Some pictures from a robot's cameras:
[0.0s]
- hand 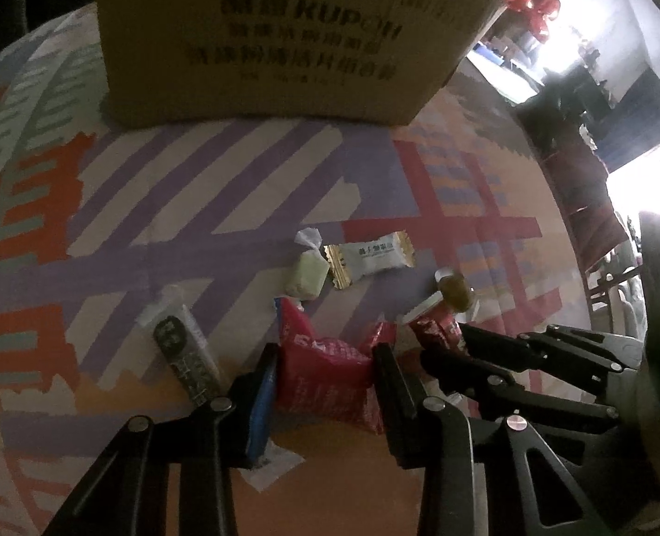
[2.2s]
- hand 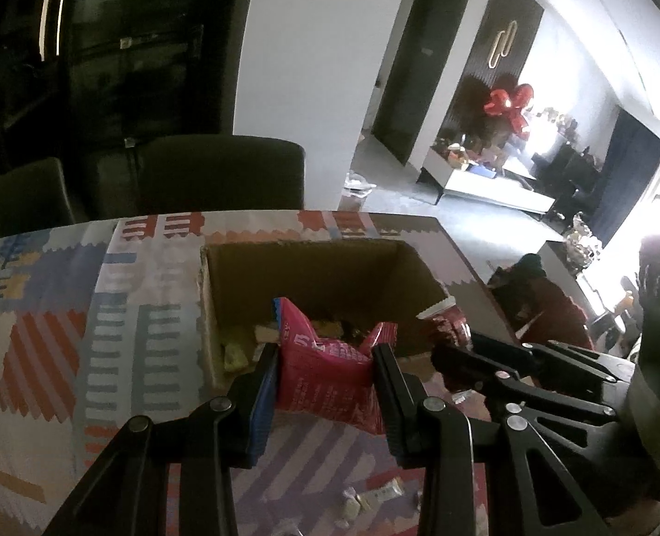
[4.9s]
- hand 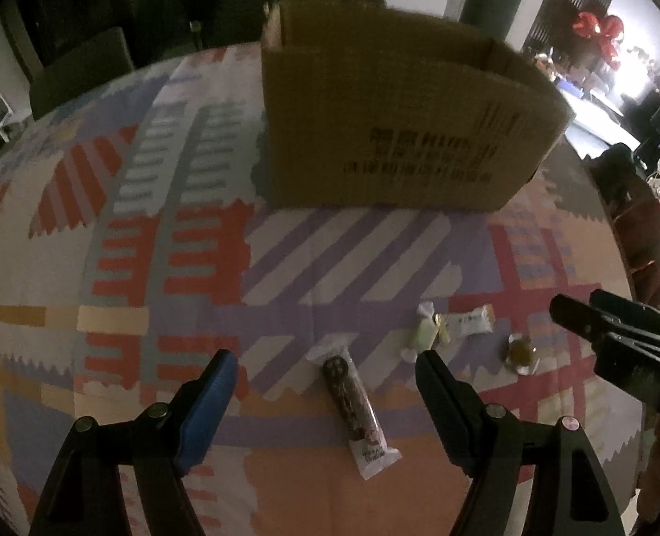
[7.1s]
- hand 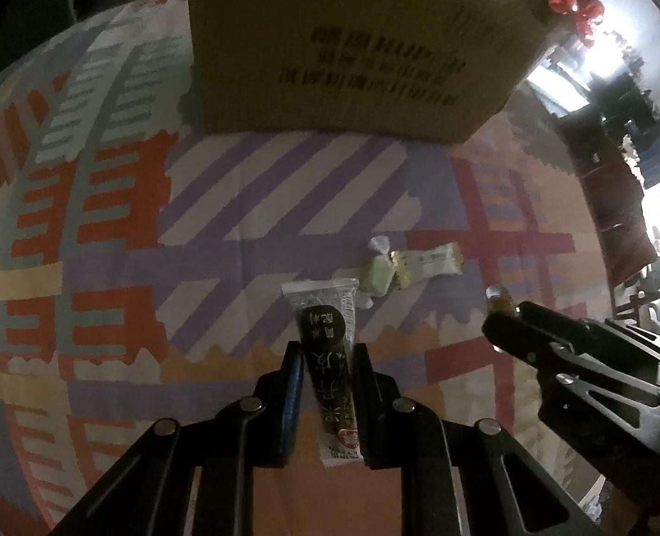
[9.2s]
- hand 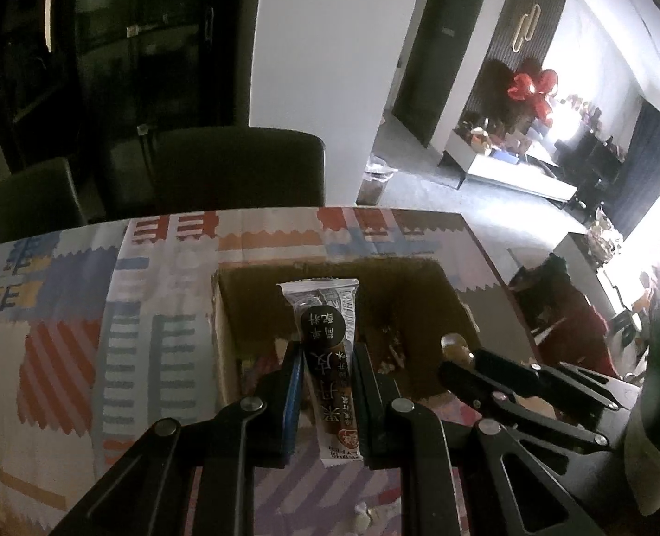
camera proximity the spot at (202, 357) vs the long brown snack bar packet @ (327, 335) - the long brown snack bar packet @ (327, 335)
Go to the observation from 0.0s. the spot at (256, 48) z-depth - 12.1cm
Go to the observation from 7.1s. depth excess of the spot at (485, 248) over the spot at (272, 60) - 8.7cm
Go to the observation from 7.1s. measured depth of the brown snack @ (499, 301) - 14.6cm
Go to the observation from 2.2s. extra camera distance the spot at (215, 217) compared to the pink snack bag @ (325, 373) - 40.5cm
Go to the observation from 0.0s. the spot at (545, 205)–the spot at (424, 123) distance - 21.6cm
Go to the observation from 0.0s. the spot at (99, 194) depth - 12.9cm
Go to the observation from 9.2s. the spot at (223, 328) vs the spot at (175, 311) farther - the spot at (175, 311)
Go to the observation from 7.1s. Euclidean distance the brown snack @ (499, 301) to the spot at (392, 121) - 15.5cm
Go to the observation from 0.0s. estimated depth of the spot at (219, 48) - 11.2cm
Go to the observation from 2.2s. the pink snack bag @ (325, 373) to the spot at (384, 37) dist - 134.1cm
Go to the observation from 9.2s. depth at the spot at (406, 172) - 216.5cm
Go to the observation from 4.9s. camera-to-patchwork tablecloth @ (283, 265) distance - 23.4cm
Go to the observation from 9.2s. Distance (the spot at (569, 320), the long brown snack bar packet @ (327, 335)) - 67.0cm
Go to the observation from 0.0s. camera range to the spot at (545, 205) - 30.1cm
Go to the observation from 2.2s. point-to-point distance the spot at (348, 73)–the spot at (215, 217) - 95.8cm
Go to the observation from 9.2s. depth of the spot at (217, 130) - 49.8cm
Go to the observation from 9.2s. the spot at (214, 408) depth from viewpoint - 29.5cm
